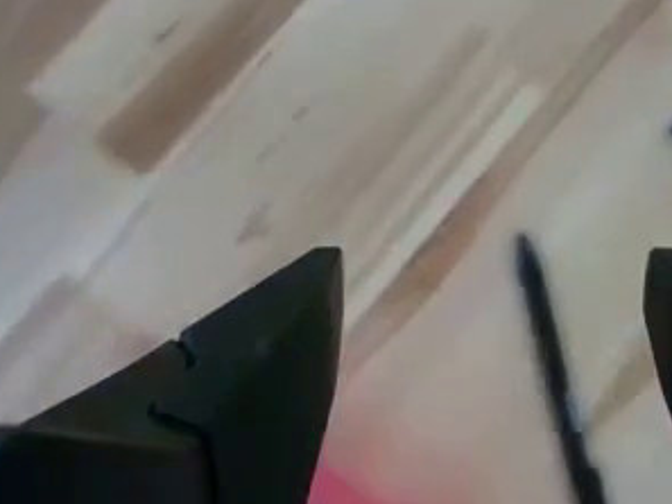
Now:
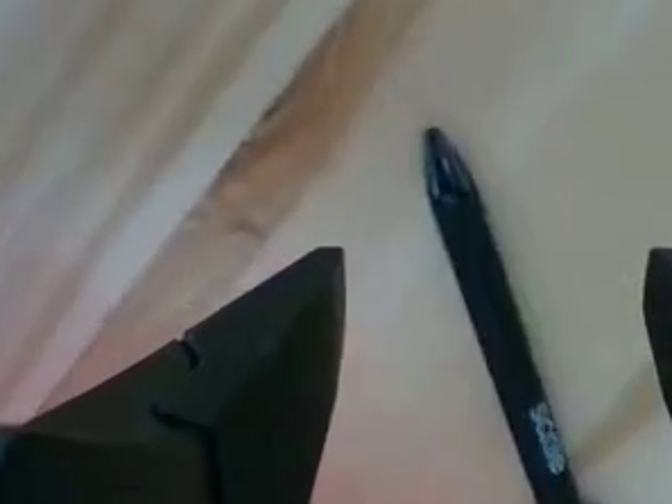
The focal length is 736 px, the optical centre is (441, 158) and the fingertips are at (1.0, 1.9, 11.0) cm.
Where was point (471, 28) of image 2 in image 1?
[539, 184]
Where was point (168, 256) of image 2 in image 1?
[382, 301]
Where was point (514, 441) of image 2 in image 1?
[551, 414]
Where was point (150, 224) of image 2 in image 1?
[375, 282]
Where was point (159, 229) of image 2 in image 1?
[379, 285]
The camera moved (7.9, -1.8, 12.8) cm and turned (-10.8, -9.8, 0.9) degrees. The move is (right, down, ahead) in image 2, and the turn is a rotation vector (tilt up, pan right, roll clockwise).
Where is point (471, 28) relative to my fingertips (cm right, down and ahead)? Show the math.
Match in image 1: (539, 184)
Lens distortion: small
Corrected for the turn = (539, 184) rotated by (10.8, 9.8, -0.9) degrees = (673, 40)
Parallax in x = 673 - 471 = 202 px
Pixels from centre = 673 - 441 = 232 px
Depth = (focal length · move right - pixels from centre · move ahead) / parallax = (736 · 7.9 - 232 · 12.8) / 202 = (5814.4 - 2969.6) / 202 = 2844.8 / 202 = 14.1 cm
Right of the camera = (x - centre x) · depth / focal length = (471 - 441) · 14.1 / 736 = 0.6 cm
Down from the camera = (y - centre y) · depth / focal length = (28 - 158) · 14.1 / 736 = -2.5 cm
Offset = (right, down, depth) - fingertips = (0.6, -2.5, 14.1) - (1.0, 1.9, 11.0) = (-0.4, -4.4, 3.1) cm
Between the fingers? no
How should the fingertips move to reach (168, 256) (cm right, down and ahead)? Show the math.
Match in image 1: (382, 301)
Lens distortion: small
Corrected for the turn = (382, 301) rotated by (10.8, 9.8, -0.9) degrees = (510, 160)
Parallax in x = 510 - 168 = 342 px
Pixels from centre = 510 - 441 = 69 px
Depth = (focal length · move right - pixels from centre · move ahead) / parallax = (736 · 7.9 - 69 · 12.8) / 342 = (5814.4 - 883.2) / 342 = 4931.2 / 342 = 14.4 cm
Right of the camera = (x - centre x) · depth / focal length = (168 - 441) · 14.4 / 736 = -5.3 cm
Down from the camera = (y - centre y) · depth / focal length = (256 - 158) · 14.4 / 736 = 1.9 cm
Offset = (right, down, depth) - fingertips = (-5.3, 1.9, 14.4) - (1.0, 1.9, 11.0) = (-6.3, 0.0, 3.4) cm
Between the fingers? no
